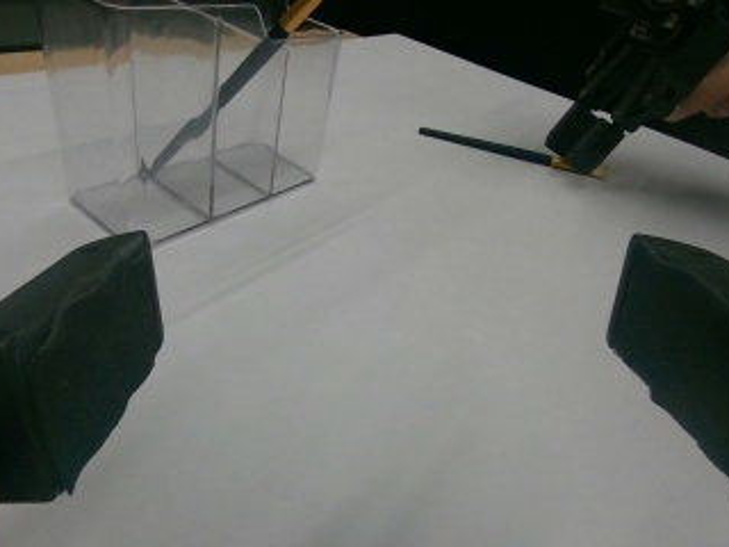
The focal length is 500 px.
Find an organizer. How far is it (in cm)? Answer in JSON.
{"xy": [144, 58], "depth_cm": 17.8}
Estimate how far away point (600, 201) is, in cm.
36.9
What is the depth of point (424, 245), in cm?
27.4
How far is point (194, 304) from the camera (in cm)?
20.4
